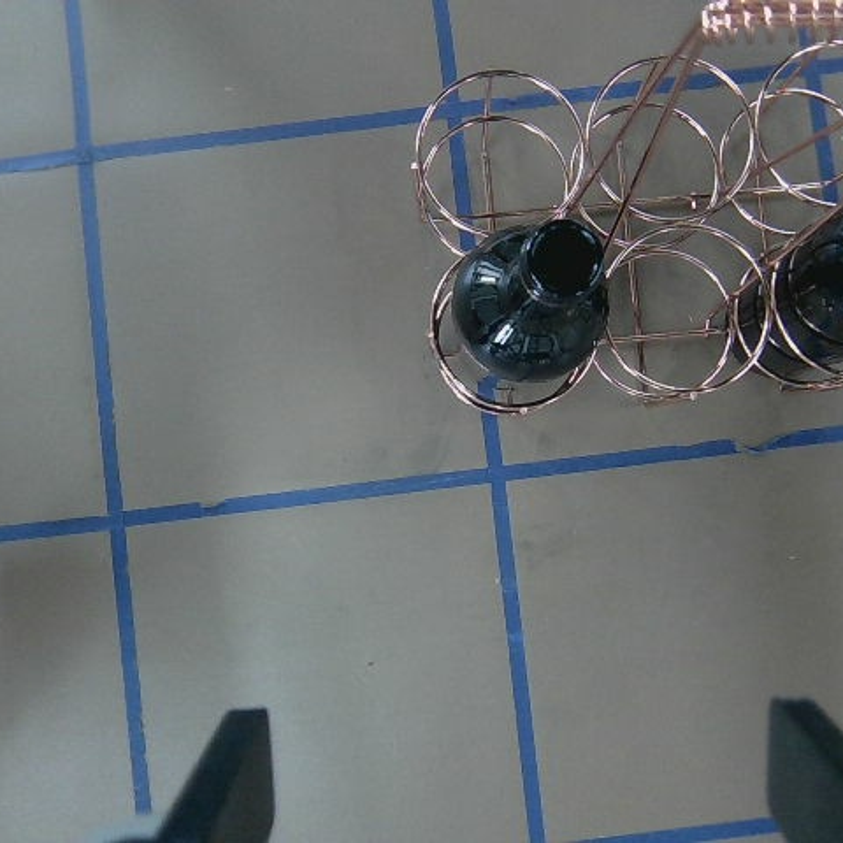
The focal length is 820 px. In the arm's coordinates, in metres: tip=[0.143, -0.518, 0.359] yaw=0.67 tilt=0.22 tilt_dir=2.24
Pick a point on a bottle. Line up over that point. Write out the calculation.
Bottle: pixel (529, 288)
Going straight down, the gripper lands at: (477, 572)
Error right in the picture ≈ 0.016 m
Error up in the picture ≈ 0.114 m
Picture right, in the arm's axes = (cos(yaw), sin(yaw)) = (cos(0.67), sin(0.67)) = (0.784, 0.621)
Picture up, in the arm's axes = (-sin(yaw), cos(yaw)) = (-0.621, 0.784)
Move = error right × picture right + error up × picture up = 0.016 × (0.784, 0.621) + 0.114 × (-0.621, 0.784) = (-0.058, 0.099) m
New position = tip + move = (0.143, -0.518) + (-0.058, 0.099) = (0.085, -0.419) m
Length of the move = √((-0.058)² + 0.099²) = 0.115 m
Lined up before the move (within 0.02 m)? 0.115 ≥ 0.02, so no
